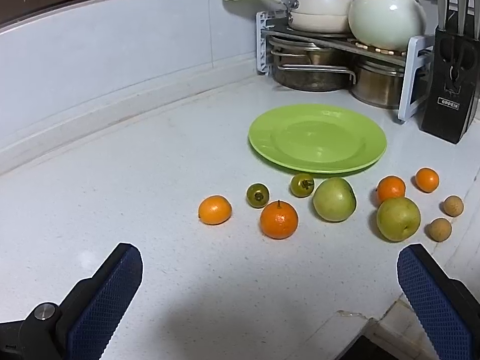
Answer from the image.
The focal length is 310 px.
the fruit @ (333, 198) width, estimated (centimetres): 4.6
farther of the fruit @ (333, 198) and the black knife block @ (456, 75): black knife block
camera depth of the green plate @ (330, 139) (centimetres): 50.0
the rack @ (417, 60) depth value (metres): 0.492
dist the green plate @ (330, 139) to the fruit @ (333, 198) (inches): 7.4
